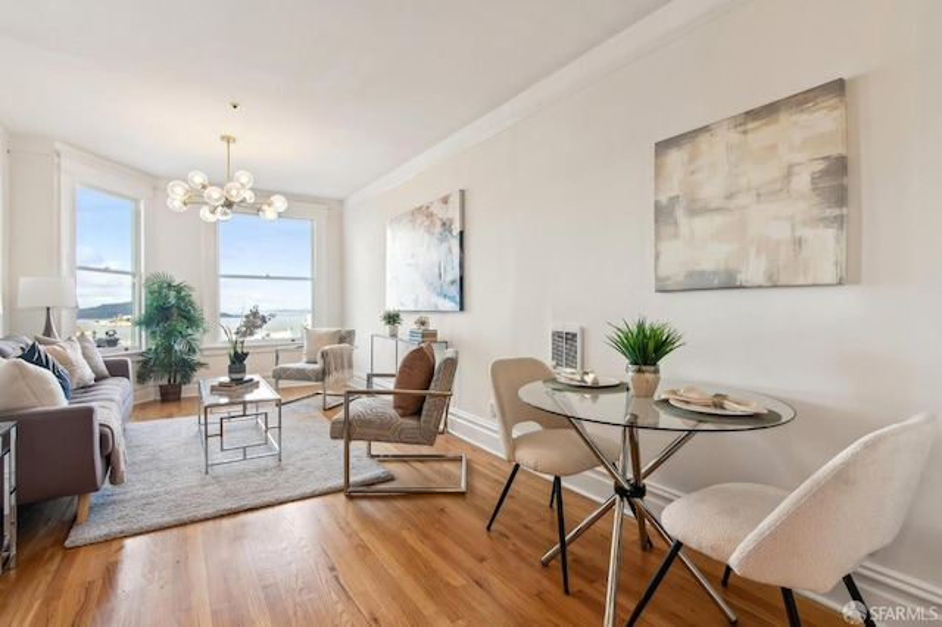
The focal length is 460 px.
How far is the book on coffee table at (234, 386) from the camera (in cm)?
357.8
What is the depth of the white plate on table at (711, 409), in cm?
159.3
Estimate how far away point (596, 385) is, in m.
2.172
